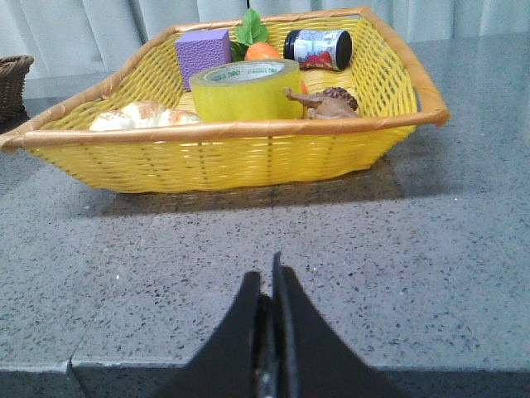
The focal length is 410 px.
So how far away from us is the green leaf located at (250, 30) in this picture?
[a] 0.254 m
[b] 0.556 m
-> b
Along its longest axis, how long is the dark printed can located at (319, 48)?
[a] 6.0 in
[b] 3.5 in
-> b
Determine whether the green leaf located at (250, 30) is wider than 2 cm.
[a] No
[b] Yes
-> b
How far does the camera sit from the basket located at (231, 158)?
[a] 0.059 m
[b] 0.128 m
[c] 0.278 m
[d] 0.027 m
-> c
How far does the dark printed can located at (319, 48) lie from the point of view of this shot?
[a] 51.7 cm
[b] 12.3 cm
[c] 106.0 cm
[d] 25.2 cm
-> a
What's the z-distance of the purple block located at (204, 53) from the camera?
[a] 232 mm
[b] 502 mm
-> b
